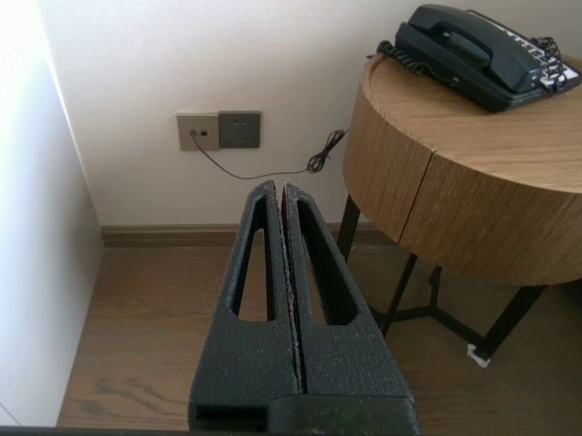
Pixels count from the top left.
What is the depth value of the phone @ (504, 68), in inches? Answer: Roughly 20.2 in from the viewpoint.
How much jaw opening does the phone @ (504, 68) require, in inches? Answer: My estimate is 3.8 in.
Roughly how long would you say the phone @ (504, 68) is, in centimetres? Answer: It's 23.2 cm long.
